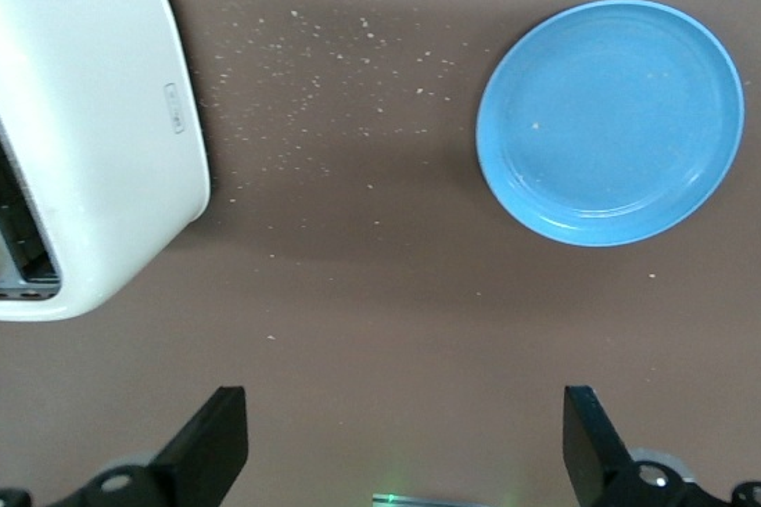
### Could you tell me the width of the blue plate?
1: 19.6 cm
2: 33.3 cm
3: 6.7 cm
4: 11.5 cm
1: 19.6 cm

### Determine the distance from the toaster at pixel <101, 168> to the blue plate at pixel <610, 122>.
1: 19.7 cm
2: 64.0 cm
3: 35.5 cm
3: 35.5 cm

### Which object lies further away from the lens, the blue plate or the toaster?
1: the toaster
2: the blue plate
2: the blue plate

